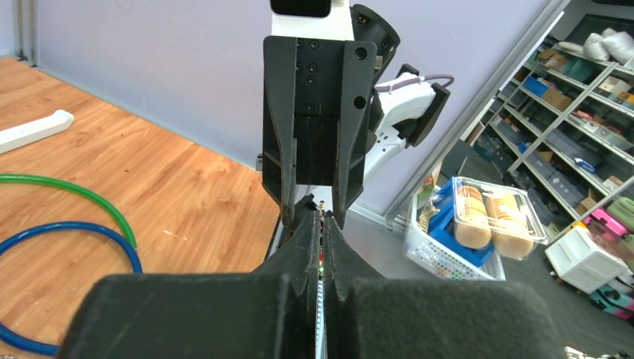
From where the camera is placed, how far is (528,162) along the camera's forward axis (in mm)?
4421

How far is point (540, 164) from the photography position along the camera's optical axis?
427.8 centimetres

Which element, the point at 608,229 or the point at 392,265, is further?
the point at 608,229

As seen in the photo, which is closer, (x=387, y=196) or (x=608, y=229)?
(x=387, y=196)

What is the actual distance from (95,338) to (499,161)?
5533 millimetres

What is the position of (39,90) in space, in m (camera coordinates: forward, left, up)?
(0.692, 0.613, 0.199)

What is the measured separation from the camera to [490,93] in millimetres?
736

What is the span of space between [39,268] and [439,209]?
85.0cm

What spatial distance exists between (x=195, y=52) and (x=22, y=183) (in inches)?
17.29

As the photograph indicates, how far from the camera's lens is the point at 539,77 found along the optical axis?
476.2cm

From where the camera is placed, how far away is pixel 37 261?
0.439 meters

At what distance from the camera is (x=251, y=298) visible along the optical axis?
33 mm

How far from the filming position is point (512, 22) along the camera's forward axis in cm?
66.6

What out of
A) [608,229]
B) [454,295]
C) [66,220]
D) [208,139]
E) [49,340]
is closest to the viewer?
[454,295]

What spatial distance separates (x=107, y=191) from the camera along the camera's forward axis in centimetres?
57.7

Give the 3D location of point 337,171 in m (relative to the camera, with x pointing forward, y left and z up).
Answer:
(0.185, -0.008, 0.006)

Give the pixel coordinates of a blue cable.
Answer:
[90,228]

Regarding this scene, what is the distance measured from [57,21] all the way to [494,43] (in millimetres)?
1000
